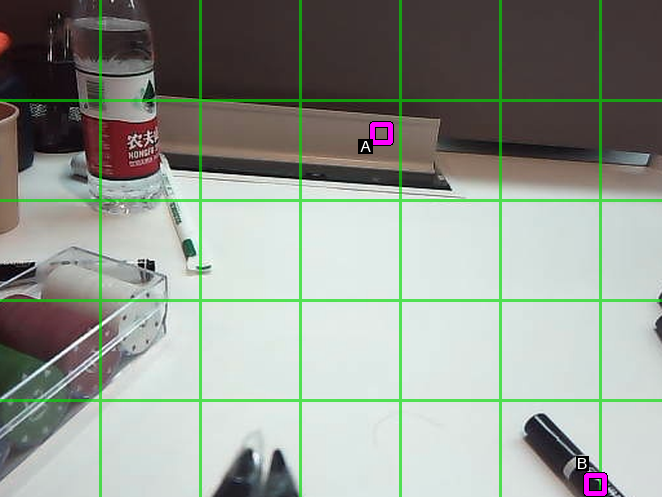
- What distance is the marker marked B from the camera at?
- Somewhere near 11.6 in.
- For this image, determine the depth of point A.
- Depth: 28.2 in.
